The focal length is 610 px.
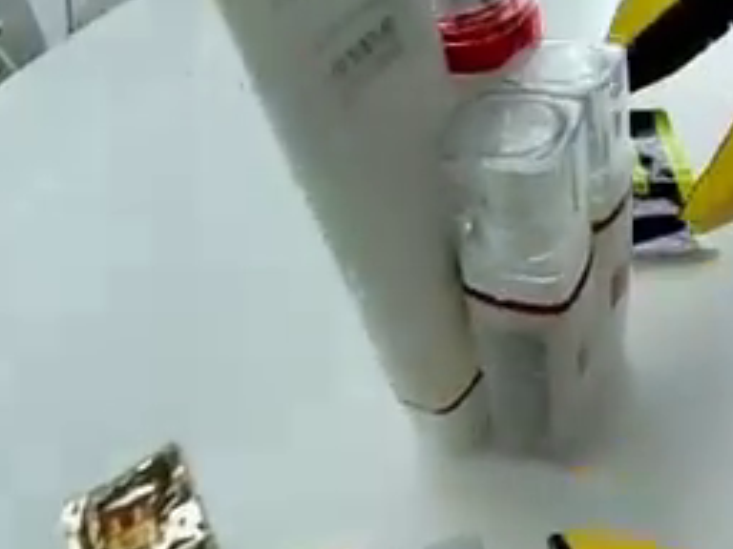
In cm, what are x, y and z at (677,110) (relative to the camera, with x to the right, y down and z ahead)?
(17.9, -9.7, 31.1)

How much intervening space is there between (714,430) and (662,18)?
0.14 metres

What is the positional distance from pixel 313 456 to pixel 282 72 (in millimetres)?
153

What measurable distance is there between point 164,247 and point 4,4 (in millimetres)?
2739

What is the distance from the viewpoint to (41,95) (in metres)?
0.69

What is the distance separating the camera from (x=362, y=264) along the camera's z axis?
0.14m

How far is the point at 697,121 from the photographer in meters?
0.30

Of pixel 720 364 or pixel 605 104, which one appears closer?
pixel 605 104

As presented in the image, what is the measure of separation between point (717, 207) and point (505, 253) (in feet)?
0.19

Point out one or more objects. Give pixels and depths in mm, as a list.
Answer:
- gold sachet [138, 533]: 208 mm
- tall white tube [345, 98]: 110 mm

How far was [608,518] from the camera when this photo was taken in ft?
0.55

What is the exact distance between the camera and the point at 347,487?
0.663 ft

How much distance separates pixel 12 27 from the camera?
230.5 cm

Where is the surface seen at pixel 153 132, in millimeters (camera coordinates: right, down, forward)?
(-178, -115, 468)

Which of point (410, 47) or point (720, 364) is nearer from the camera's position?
point (410, 47)

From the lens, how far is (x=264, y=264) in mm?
303

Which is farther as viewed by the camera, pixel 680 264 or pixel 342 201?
pixel 680 264

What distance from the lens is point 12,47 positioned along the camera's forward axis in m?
2.42
